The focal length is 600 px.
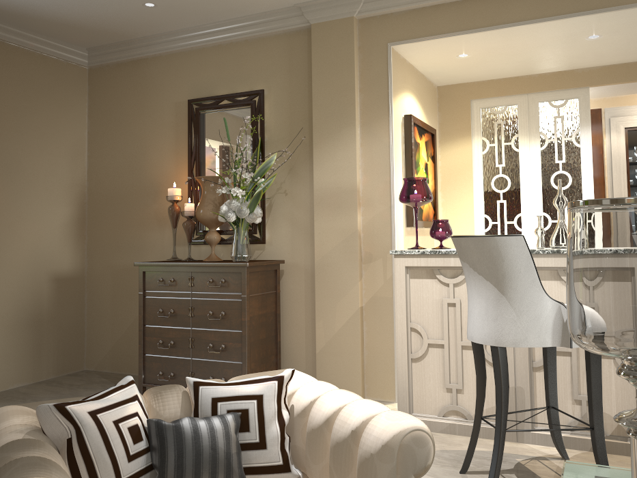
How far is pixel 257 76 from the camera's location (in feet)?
12.8

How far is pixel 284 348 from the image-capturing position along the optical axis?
12.5ft

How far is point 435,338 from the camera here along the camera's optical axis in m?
2.98

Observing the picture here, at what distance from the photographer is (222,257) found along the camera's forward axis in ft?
13.2

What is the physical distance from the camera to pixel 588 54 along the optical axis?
147 inches

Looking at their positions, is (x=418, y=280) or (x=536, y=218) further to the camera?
(x=536, y=218)

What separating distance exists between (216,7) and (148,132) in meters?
1.07

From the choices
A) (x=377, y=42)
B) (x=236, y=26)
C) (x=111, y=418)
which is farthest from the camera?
(x=236, y=26)

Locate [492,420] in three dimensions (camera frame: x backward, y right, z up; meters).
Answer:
(-2.87, 0.81, -0.84)

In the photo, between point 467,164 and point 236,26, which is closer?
point 236,26

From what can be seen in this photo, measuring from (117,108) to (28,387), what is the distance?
6.58 feet

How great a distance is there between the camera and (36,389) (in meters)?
3.95

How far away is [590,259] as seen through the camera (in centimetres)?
110

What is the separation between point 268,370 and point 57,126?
91.5 inches

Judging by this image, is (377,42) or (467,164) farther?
(467,164)

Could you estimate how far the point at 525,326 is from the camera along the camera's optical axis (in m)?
2.20

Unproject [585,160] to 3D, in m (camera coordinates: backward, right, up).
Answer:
(-4.05, 1.80, 0.53)

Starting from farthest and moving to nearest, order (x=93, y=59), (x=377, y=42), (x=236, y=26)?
(x=93, y=59)
(x=236, y=26)
(x=377, y=42)

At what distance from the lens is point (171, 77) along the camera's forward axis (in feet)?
13.8

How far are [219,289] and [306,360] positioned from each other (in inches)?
28.2

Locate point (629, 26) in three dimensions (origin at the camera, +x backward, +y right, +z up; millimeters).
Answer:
(-3237, 1705, 1159)

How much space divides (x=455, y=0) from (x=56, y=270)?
3.20m

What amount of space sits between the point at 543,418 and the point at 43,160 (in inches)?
139
